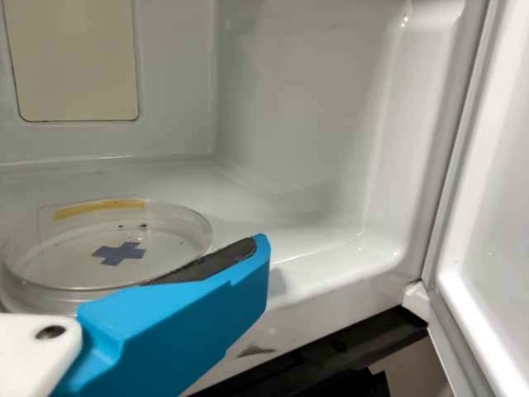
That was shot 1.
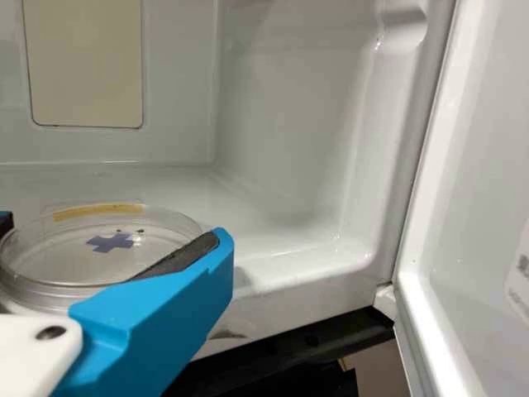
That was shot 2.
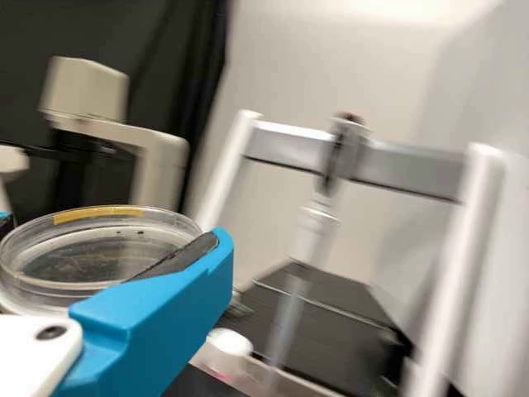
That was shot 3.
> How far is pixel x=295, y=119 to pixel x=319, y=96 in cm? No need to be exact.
around 10 cm
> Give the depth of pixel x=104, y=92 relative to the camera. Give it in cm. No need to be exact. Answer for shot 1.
around 34 cm
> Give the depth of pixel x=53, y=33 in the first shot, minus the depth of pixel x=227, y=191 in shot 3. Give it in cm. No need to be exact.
-10 cm
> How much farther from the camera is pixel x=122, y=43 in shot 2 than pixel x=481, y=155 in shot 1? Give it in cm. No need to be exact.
18 cm
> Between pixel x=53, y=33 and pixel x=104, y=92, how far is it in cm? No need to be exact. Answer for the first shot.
around 6 cm
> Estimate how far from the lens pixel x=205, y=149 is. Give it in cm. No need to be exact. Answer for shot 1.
around 41 cm
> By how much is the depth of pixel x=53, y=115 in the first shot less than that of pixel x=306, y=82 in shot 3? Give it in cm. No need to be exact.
77 cm
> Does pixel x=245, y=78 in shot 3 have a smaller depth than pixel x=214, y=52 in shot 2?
no
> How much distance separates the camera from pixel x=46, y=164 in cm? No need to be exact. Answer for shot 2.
around 37 cm
